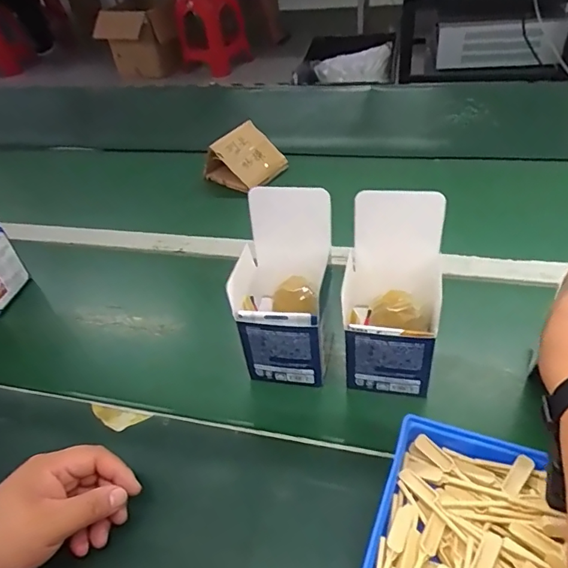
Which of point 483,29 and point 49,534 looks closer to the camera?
point 49,534

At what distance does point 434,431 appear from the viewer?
41.0 cm

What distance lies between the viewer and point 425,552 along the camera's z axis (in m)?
0.35

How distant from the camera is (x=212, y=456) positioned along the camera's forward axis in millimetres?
448

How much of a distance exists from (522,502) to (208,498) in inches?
10.03

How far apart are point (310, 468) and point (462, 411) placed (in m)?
0.17

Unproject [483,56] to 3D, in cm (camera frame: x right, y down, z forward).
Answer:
(83.8, -95.6, 200.8)

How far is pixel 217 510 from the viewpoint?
1.353 feet

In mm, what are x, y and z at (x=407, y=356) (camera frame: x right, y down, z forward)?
(115, 67, 443)

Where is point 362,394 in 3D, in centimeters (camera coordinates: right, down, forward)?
(8.1, 11.4, 49.3)

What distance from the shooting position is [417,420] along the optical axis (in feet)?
1.36

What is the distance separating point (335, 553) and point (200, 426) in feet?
0.56

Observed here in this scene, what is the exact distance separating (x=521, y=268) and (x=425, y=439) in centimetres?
30.6

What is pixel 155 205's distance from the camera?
131.7cm

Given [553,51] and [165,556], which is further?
[553,51]

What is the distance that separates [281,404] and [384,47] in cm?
262.0

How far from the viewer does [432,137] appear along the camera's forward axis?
953 millimetres

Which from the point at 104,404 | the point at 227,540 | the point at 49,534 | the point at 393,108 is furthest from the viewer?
the point at 393,108

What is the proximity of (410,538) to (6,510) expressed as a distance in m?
0.30

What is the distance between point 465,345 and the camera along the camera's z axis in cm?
48.2

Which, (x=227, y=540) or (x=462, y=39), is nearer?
(x=227, y=540)

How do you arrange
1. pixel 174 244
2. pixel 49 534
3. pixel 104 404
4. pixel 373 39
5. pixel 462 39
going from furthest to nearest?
1. pixel 373 39
2. pixel 462 39
3. pixel 174 244
4. pixel 104 404
5. pixel 49 534

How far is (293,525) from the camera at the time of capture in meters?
0.40
